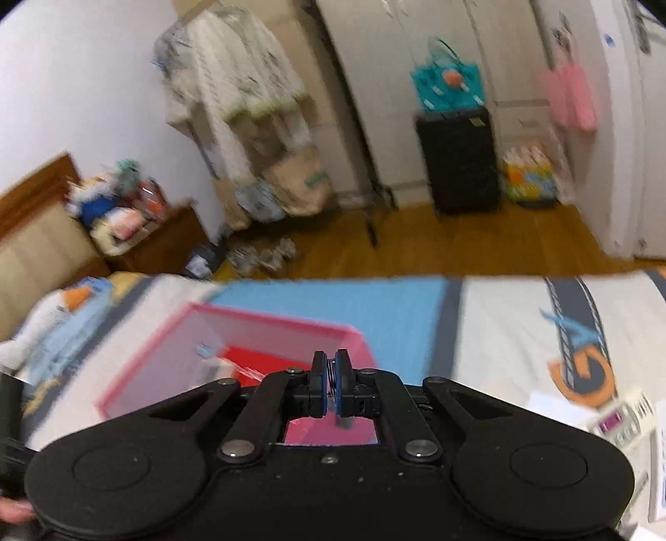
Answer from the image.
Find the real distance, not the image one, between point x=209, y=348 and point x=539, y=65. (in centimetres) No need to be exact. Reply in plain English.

As the crow flies, point x=209, y=348 to point x=539, y=65 is 174 cm.

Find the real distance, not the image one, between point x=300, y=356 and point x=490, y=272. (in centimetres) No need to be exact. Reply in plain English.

As the crow flies, point x=300, y=356 to point x=490, y=272 is 96 cm.

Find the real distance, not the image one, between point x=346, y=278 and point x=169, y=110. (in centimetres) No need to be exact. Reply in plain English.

As the crow flies, point x=346, y=278 to point x=169, y=110 is 140 cm.

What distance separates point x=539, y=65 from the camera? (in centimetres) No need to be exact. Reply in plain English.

The camera sees point x=539, y=65 at a depth of 91 cm.

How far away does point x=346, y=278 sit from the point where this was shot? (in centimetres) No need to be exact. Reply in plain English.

Looking through the camera, point x=346, y=278 is about 128 cm away.

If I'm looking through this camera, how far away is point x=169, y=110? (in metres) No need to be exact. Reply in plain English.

The depth of point x=169, y=110 is 1.39 m.

